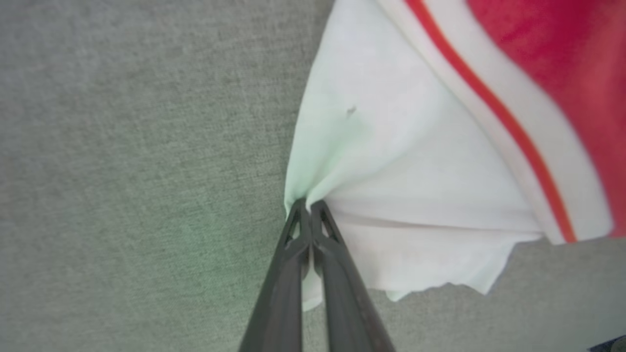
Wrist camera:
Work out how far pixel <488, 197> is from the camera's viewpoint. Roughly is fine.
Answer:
10 centimetres
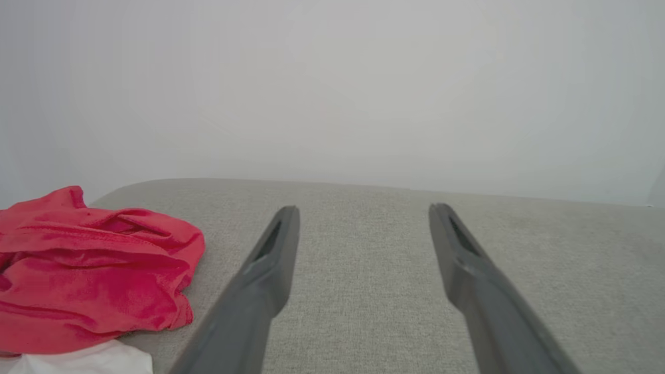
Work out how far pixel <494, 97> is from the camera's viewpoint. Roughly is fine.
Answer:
56 centimetres
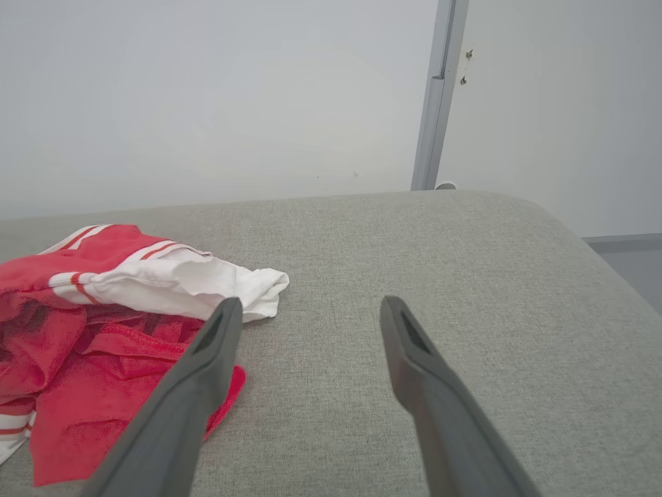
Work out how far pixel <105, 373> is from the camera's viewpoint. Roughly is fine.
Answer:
19 centimetres
